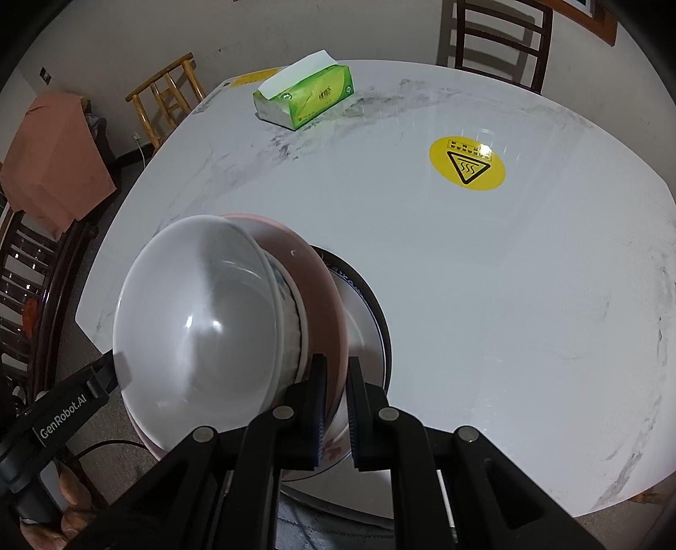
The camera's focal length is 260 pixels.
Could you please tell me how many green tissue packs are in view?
Just one.
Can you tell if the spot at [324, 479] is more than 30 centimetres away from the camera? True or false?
False.
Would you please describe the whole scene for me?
A black gripper is at a stack of bowls and dishes, with a white bowl nearest the camera and a pink one behind it. Beyond the stack are a green pack and a round yellow sticker with a black warning triangle. Wooden chairs stand around the edges of the room, and a reddish-pink cloth is draped at the left.
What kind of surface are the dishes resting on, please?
A glossy white tabletop with grey marble-like veining.
